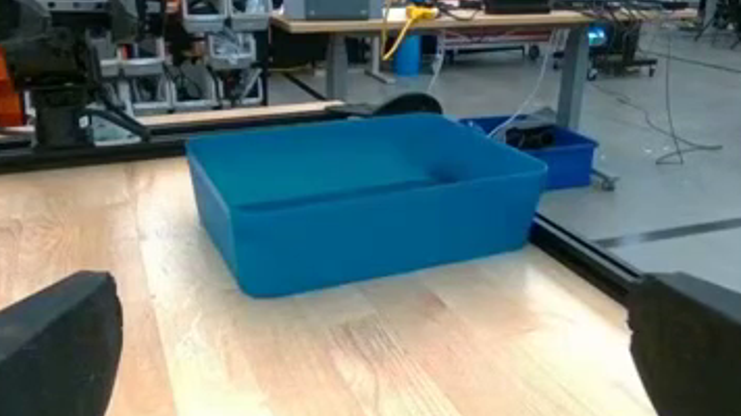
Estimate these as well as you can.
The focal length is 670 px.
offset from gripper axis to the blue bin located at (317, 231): Left 0.5 cm, then down 13.8 cm.
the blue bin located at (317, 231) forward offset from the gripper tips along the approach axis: 31.2 cm.
